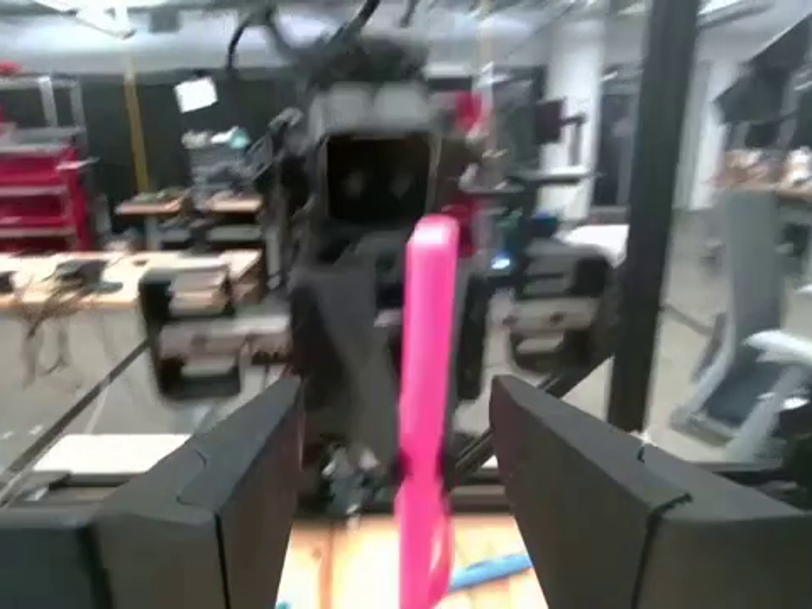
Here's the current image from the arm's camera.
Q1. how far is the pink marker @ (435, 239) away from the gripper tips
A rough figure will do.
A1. 34 mm

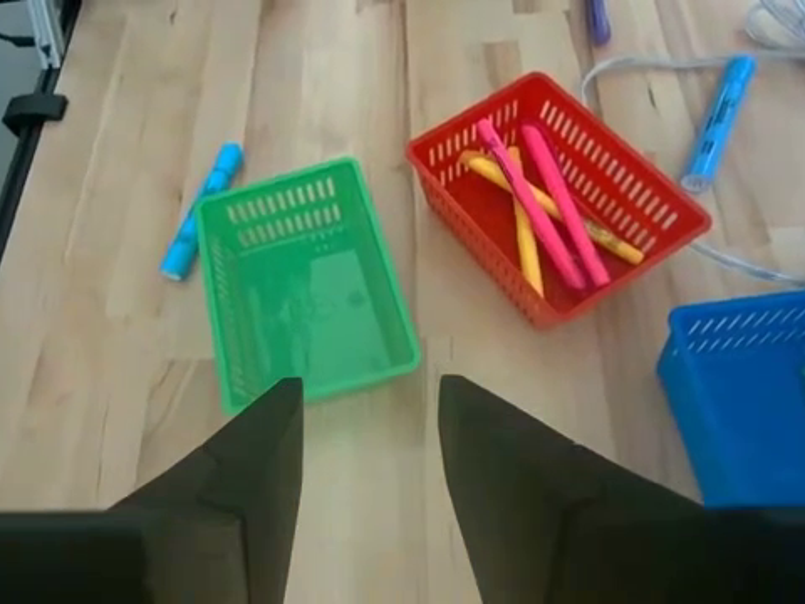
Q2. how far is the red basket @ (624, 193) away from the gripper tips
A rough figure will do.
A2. 315 mm

